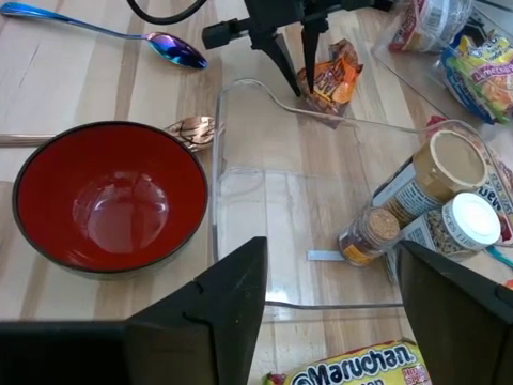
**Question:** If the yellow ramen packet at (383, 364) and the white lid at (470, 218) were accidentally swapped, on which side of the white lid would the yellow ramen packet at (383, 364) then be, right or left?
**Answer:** Right

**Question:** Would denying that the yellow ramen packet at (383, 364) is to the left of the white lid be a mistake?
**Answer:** Yes

